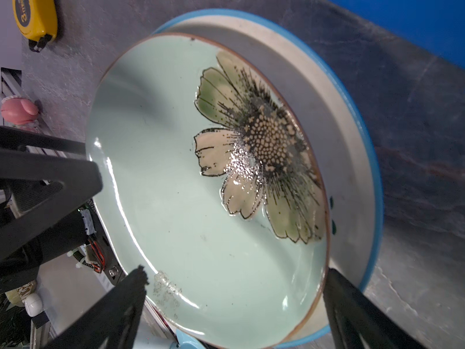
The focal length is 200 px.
<question>To reach the yellow tape measure, how far do I go left or right, up or down, forward or back?
(a) right by 223 millimetres, down by 126 millimetres, forward by 212 millimetres
(b) left by 223 millimetres, up by 126 millimetres, forward by 212 millimetres
(c) right by 223 millimetres, up by 126 millimetres, forward by 212 millimetres
(d) left by 223 millimetres, down by 126 millimetres, forward by 212 millimetres</question>
<answer>b</answer>
